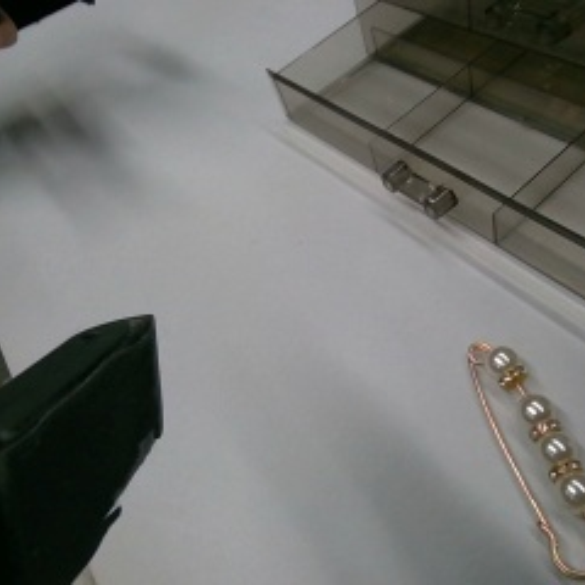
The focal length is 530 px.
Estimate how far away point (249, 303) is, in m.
0.222
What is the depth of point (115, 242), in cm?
26.7
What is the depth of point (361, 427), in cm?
17.8
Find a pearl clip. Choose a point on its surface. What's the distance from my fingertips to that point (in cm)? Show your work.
Where the fingertips would meet: pixel (399, 323), depth ≈ 11.2 cm
Pearl clip: pixel (569, 476), depth ≈ 14.8 cm
Ahead = object depth - fingertip depth = 14.8 - 11.2 = 3.6 cm
Right of the fingertips ≈ 5.1 cm
Down from the fingertips ≈ 4.5 cm
Total distance = √(ahead² + right² + down²) = √(3.6² + 5.1² + 4.5²) = 7.7 cm
